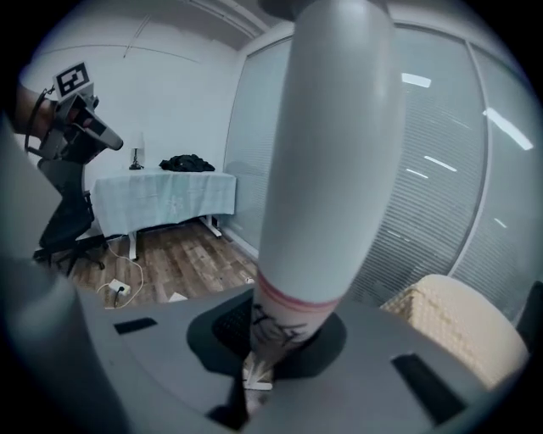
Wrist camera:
the surface at <244, 235> depth estimate - 1405 mm
the surface at <250, 141> depth estimate - 1097 mm
the surface at <254, 149> depth estimate - 1088 mm
the surface at <163, 149> depth estimate - 1034 mm
